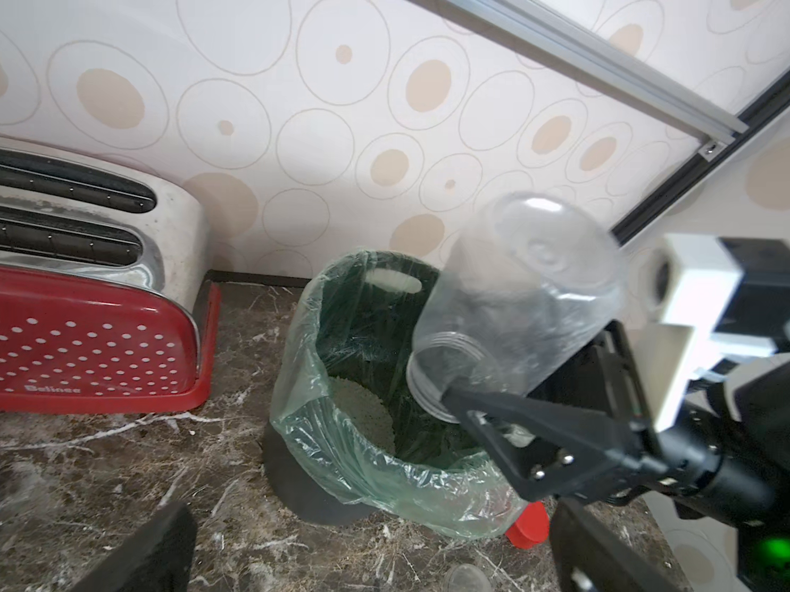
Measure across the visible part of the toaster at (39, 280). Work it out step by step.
Actual size ≈ 24.2 cm
Endpoints: (32, 411), (47, 146)
Size in the image = √((47 - 32)² + (411 - 146)²) = 265 px
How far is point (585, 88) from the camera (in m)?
0.494
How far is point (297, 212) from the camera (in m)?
0.547
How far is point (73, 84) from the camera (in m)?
0.354
